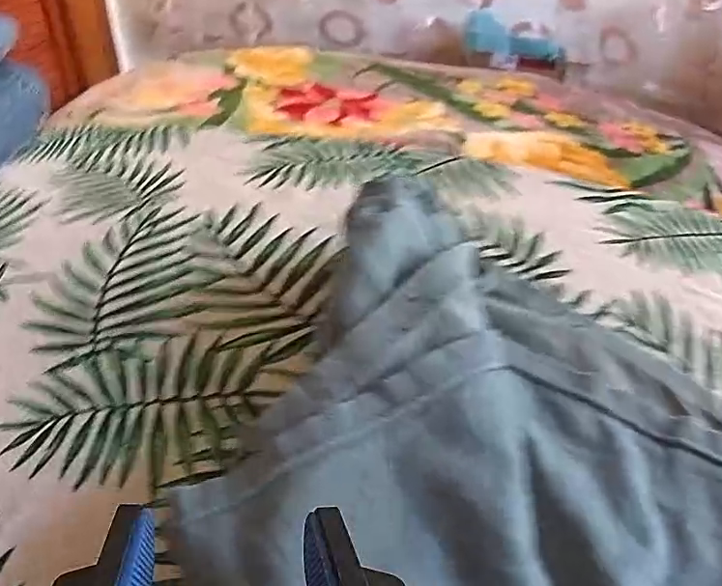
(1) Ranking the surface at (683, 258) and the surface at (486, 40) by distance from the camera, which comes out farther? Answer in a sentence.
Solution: The surface at (486, 40) is deeper.
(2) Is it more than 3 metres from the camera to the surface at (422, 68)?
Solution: no
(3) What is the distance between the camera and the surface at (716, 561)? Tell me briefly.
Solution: Close to 0.16 metres.
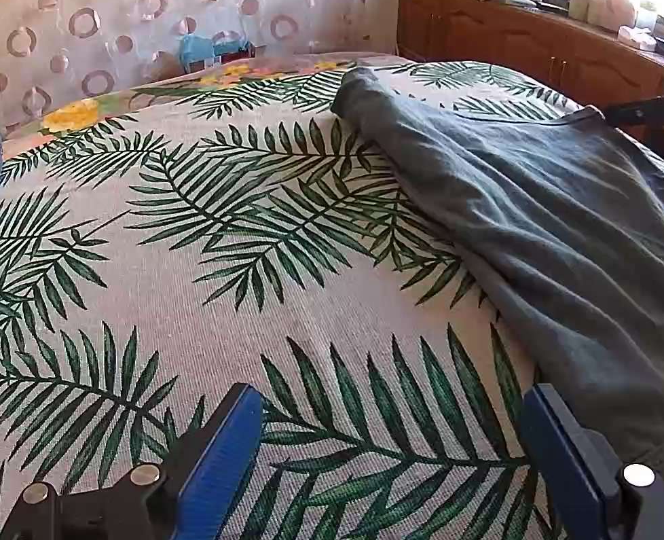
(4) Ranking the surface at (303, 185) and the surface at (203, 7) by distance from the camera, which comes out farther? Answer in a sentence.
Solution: The surface at (203, 7) is deeper.
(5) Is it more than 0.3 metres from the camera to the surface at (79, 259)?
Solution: no
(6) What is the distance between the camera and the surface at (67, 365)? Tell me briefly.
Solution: Close to 0.15 metres.
